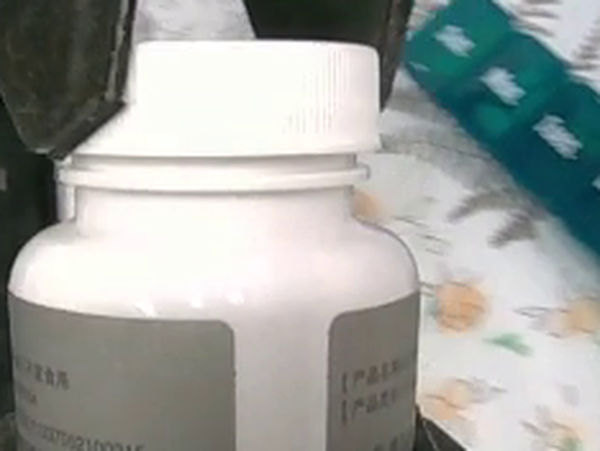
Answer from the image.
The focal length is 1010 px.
Tell me the actual length of the lid seen at (x=206, y=98). In millimetres, please. Roughly is fine.
28
how far away is the lid seen at (x=206, y=98) from the camera in this shot
In millimetres, please. Roughly is fine.
101
Do you know how wide the lid seen at (x=206, y=98) is, in millimetres? Roughly is fine.
11
Estimate the true distance between the lid seen at (x=206, y=98) and the white pill bottle seen at (x=216, y=329). In millimetres, please. Roughly is fine.
23
Find the depth of the white pill bottle. In millimetres, please. Roughly is fine.
102
